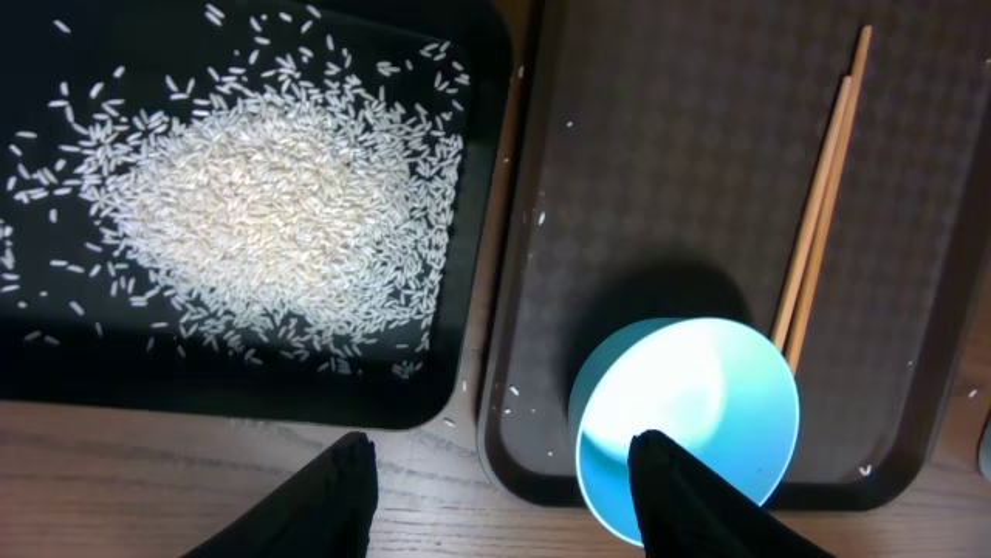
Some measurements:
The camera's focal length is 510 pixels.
Q1. gripper to the black tray seen at x=157, y=37: go left or go right?
A1. Going by the photo, left.

Q2. The black tray seen at x=157, y=37 — how far ahead of the fingertips along the approach axis?
A2. That'd be 16.1 centimeters.

